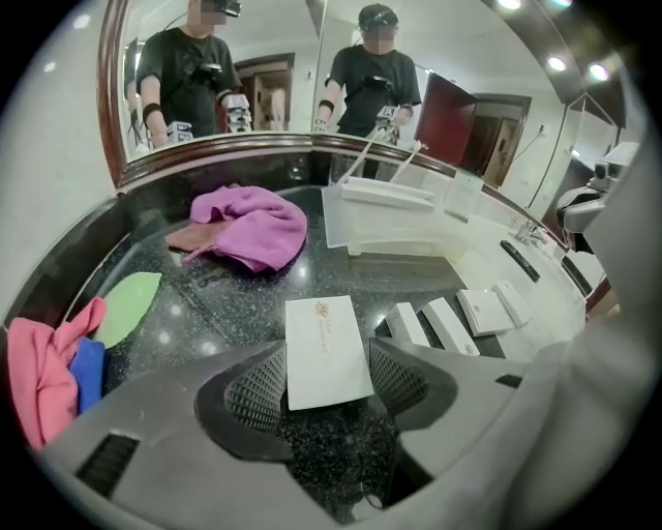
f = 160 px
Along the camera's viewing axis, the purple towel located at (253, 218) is 18 cm out.
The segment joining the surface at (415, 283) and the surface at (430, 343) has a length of 8 cm.
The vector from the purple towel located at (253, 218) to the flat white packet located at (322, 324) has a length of 15 cm.
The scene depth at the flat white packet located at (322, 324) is 12 cm.
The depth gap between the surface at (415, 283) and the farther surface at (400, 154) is 15 cm.
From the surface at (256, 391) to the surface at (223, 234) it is 16 cm.
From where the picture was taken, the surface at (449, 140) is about 126 cm away.
